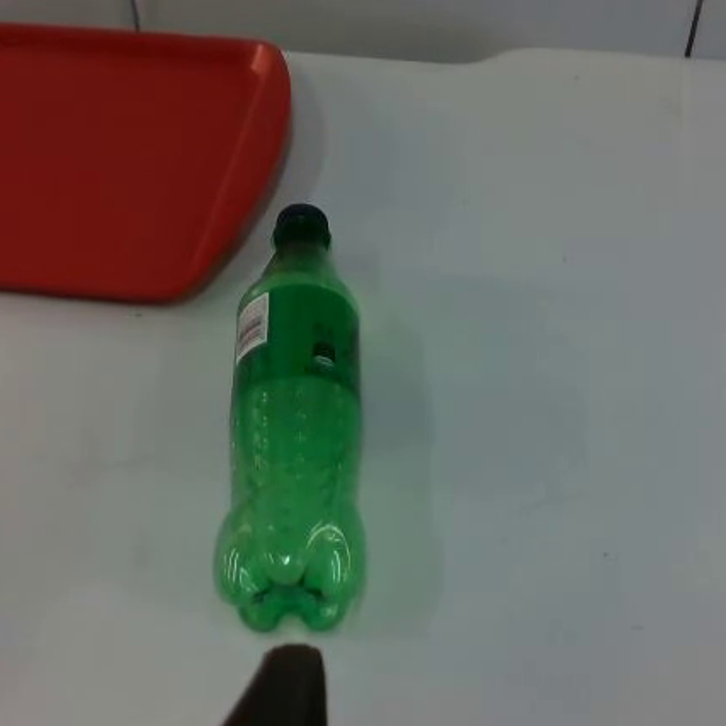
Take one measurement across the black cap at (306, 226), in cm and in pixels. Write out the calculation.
Physical size ~ 2.7 cm
Opposite edges: (276, 226), (327, 226)
Apparent size = 327 - 276 = 51 px
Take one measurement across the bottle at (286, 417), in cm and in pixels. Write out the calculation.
Physical size ~ 5.6 cm
Opposite edges: (232, 417), (359, 417)
Apparent size = 359 - 232 = 127 px
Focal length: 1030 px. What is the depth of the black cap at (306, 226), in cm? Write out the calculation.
Depth = focal length * physical size / apparent size = 1030 * 2.7 / 51 = 54.5 cm
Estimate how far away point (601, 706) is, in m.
0.417
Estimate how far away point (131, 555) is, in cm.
46.6
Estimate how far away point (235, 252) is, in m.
0.596
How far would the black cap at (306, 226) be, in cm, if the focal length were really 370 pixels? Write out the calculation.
Depth = focal length * physical size / apparent size = 370 * 2.7 / 51 = 19.6 cm
